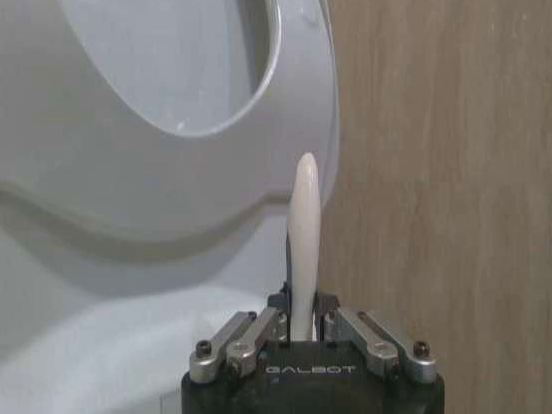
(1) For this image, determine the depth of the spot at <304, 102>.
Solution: 336mm.
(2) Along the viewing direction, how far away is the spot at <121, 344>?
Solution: 234mm.
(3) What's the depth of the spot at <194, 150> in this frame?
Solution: 266mm.
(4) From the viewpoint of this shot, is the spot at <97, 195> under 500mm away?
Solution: Yes.
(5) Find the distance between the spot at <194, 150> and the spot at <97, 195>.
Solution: 74mm.
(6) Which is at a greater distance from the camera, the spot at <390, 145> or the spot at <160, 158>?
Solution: The spot at <390, 145>.
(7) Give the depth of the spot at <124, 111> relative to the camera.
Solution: 223mm.
